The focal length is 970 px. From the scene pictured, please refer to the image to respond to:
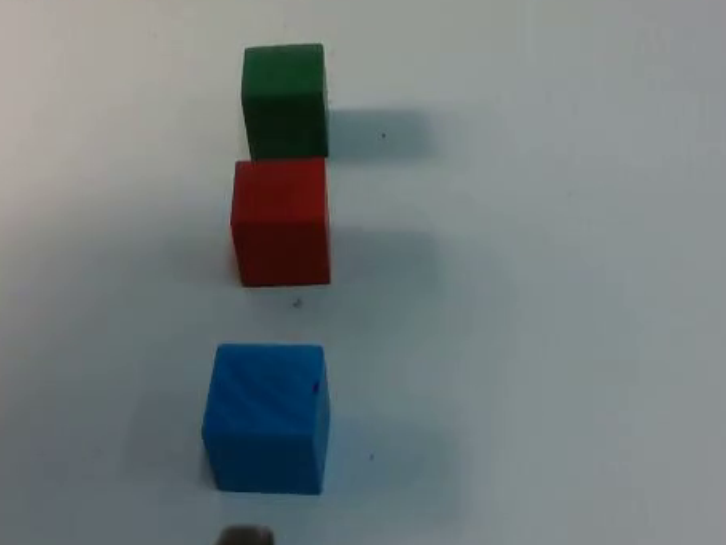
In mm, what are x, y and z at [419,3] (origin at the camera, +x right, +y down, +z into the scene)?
(41, -196, 735)

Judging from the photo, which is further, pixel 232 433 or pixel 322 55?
pixel 322 55

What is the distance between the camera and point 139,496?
44.2cm

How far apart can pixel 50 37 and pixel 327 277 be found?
0.337 metres

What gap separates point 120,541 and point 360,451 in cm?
11.7

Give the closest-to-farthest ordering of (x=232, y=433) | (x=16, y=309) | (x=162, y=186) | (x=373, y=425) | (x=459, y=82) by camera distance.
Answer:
(x=232, y=433) → (x=373, y=425) → (x=16, y=309) → (x=162, y=186) → (x=459, y=82)

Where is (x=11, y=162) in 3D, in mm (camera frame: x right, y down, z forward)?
(-225, -71, 623)

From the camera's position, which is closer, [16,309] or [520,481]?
[520,481]

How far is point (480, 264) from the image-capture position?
0.542 metres

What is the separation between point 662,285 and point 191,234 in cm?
26.3

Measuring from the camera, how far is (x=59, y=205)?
0.592 metres

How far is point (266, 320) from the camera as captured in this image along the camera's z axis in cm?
51.8

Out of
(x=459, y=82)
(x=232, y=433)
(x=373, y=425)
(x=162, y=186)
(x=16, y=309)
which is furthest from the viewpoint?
(x=459, y=82)

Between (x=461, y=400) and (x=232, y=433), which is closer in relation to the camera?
(x=232, y=433)

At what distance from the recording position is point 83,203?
592mm

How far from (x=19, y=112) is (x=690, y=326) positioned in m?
0.447

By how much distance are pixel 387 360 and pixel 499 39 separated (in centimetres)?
30.1

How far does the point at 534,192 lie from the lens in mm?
583

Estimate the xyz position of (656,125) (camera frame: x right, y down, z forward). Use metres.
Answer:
(0.180, -0.090, 0.622)

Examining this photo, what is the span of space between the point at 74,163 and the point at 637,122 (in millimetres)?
354

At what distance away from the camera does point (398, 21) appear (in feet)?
2.365

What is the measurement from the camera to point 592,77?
662mm

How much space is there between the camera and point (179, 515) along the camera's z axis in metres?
0.435
